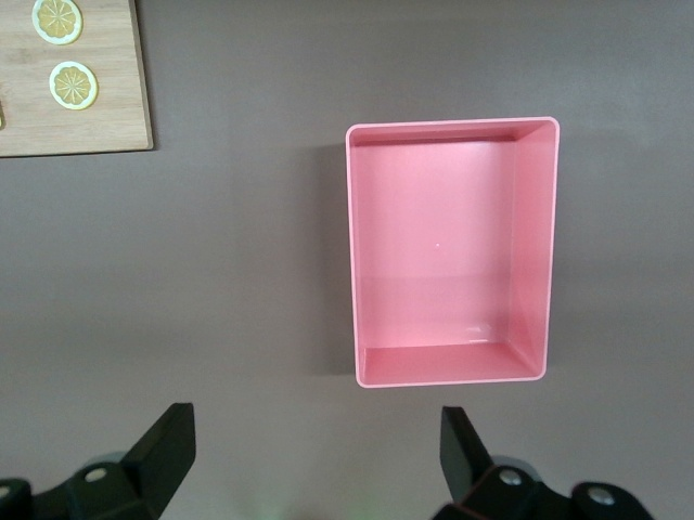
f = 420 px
The Euclidean distance from the spot at (177, 126) to the bin at (452, 252) measures 416 millimeters.
Measured from the camera, the bin at (452, 252) is 596 millimeters away.
The spot at (614, 391) is at a depth of 640 millimeters.
The depth gap between the spot at (624, 85) and the farther spot at (222, 490) is 128 millimeters.
